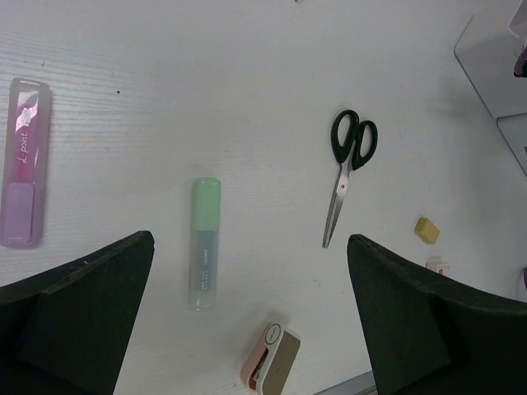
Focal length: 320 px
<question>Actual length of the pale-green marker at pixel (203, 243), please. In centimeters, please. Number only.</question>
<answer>11.8</answer>
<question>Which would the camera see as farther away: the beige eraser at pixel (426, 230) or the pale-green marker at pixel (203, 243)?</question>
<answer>beige eraser</answer>
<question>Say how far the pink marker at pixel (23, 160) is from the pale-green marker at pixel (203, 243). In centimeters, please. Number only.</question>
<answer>14.4</answer>
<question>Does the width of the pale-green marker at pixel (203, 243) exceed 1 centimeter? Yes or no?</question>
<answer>Yes.</answer>
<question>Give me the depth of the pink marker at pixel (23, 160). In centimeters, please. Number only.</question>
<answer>22.0</answer>
